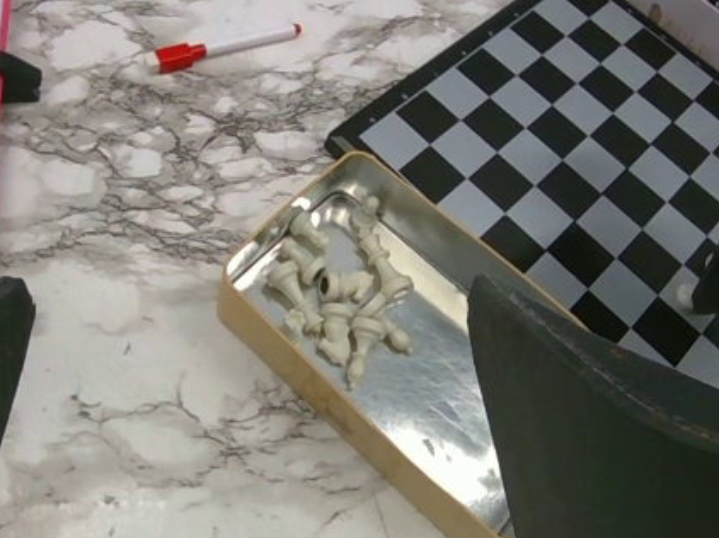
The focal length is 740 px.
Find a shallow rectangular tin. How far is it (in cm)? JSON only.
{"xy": [409, 416], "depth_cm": 39.1}
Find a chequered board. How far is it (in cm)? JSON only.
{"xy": [554, 130], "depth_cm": 48.8}
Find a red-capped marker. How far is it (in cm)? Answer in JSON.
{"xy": [172, 58], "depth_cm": 47.7}
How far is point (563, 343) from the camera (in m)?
0.10
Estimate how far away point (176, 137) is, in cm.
46.0
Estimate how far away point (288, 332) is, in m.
0.40
